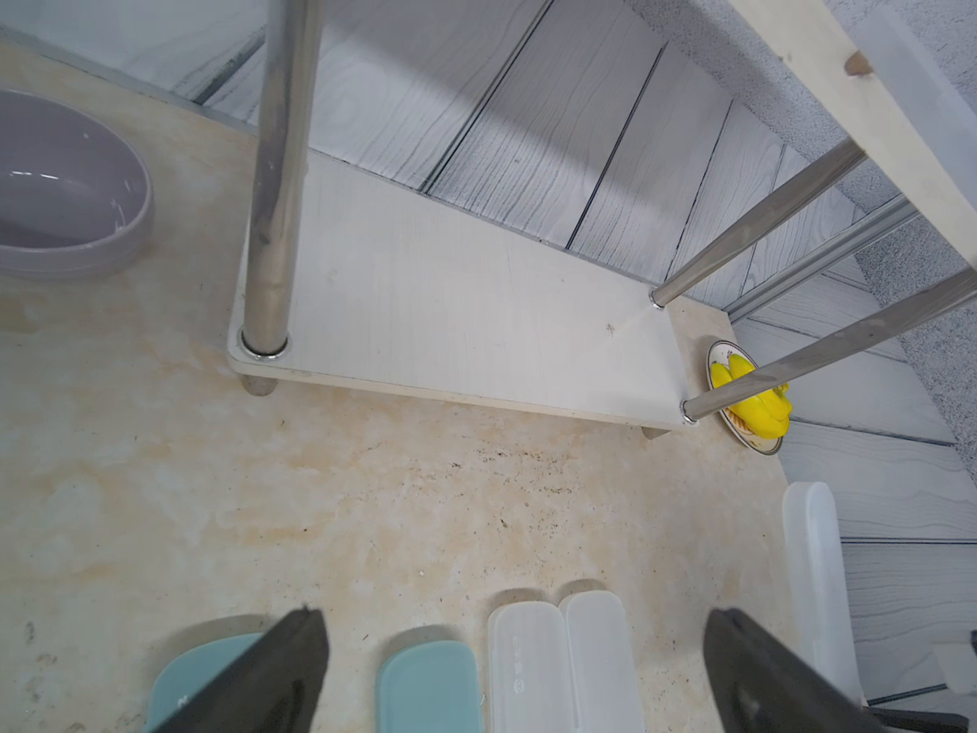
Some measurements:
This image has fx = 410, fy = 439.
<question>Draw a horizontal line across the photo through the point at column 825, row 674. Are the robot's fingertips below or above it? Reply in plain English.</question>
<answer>The robot's fingertips appear above the point at column 825, row 674 in the photo.</answer>
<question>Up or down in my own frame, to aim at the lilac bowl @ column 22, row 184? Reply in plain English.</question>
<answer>Up, as the camera sees it.</answer>
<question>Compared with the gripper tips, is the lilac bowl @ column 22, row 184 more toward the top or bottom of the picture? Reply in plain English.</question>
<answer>The lilac bowl @ column 22, row 184 is nearer the top of the picture than the gripper tips.</answer>
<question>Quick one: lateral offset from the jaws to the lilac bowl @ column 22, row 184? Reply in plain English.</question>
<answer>Approximately 31.6 cm left.</answer>
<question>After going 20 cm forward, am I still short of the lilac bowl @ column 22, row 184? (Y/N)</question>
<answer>Y</answer>
